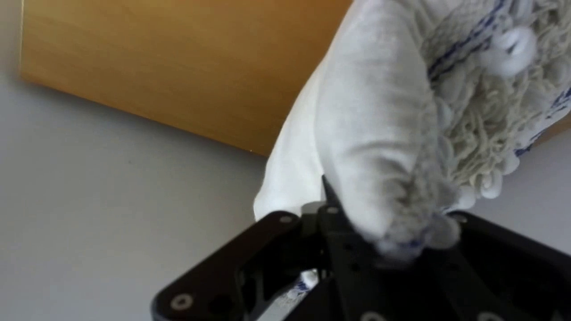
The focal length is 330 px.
1. When you look at this picture and think about how far things are from the camera, which would you say is nearer, pixel x=67, y=124 or pixel x=538, y=187? Answer in a sentence.
The closer one is pixel x=67, y=124.
2. For pixel x=19, y=67 and pixel x=341, y=187, how much farther from the camera is the first (mm)? Tell me briefly.
Just about 284 millimetres.
3. Compute the norm of the vector from pixel x=341, y=187 to pixel x=240, y=109. Give it in mm. Tell me briefly.
Approximately 382 millimetres.
4. How far from pixel x=538, y=187 is pixel x=67, y=124 (mm)? Tell me briefly.
About 827 millimetres.
5. Would you say pixel x=62, y=87 sits under 1000 millimetres away from the camera? (Y/N)
Y
6. Let me check the distance from pixel x=520, y=215 to pixel x=62, y=87. Give it in mm. Tell me briefly.
About 824 millimetres apart.
